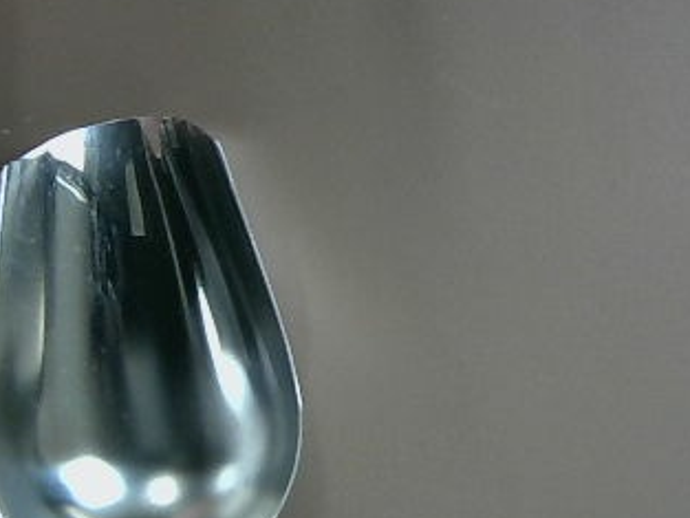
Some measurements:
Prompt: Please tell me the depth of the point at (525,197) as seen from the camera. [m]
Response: 0.342

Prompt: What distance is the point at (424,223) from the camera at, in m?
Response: 0.345

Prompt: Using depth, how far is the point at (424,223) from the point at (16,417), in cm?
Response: 14.1

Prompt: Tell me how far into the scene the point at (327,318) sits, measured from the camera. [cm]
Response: 35.1

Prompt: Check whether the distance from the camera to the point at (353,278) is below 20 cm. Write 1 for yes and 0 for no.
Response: 0

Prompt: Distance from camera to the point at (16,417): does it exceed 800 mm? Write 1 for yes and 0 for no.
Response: 0

